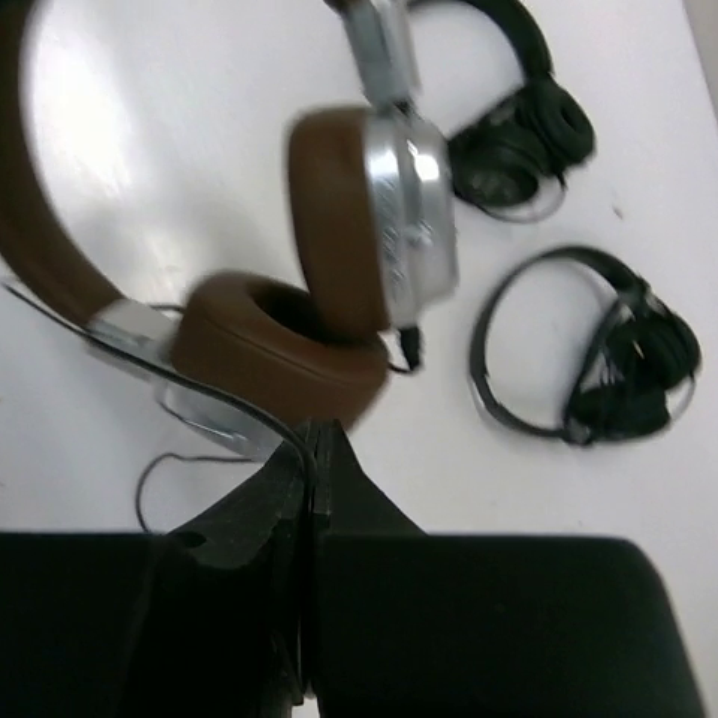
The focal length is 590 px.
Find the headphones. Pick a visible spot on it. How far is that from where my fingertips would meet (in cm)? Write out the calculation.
Where the fingertips would meet: pixel (319, 430), depth: about 14.9 cm
Headphones: pixel (643, 352), depth: about 43.7 cm
Forward = object depth - fingertip depth = 43.7 - 14.9 = 28.8 cm
Right of the fingertips: about 23.2 cm
Down from the fingertips: about -2.1 cm
Straight-line distance = sqrt(forward^2 + right^2 + down^2) = sqrt(28.8^2 + 23.2^2 + (-2.1)^2) = 37.0 cm
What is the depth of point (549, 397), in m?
0.48
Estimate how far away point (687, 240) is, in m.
0.53
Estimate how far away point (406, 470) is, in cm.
43.4
